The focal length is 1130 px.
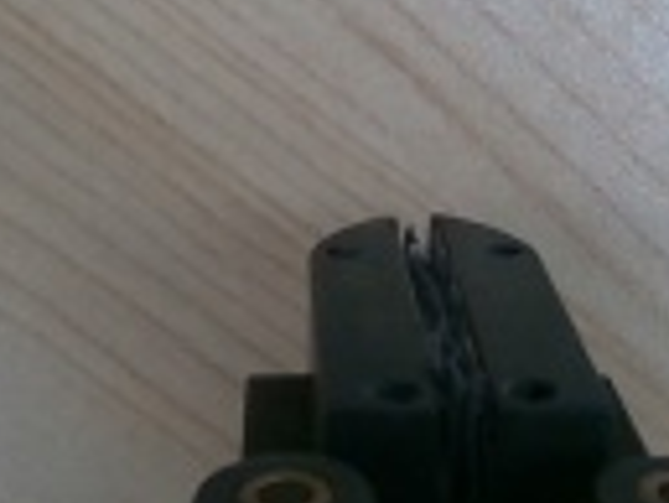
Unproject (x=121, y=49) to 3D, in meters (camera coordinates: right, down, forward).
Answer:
(-0.023, -0.021, 0.119)

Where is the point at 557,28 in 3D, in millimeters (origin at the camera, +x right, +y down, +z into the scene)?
(22, -23, 114)

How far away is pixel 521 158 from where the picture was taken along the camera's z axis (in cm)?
11.5

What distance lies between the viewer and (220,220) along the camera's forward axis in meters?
0.12

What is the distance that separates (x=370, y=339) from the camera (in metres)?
0.08

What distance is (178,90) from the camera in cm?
11.9

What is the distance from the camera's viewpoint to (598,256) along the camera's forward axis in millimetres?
115

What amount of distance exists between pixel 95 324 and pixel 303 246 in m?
0.02

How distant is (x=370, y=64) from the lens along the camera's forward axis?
0.382 feet

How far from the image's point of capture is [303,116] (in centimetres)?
11.7

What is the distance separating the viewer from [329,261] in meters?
0.09

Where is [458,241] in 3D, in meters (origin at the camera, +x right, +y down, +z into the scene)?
(0.012, -0.001, 0.110)

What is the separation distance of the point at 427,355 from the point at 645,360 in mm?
42

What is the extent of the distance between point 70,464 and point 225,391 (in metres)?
0.02

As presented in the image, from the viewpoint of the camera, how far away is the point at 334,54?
0.12 m

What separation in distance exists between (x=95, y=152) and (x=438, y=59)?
0.04 meters
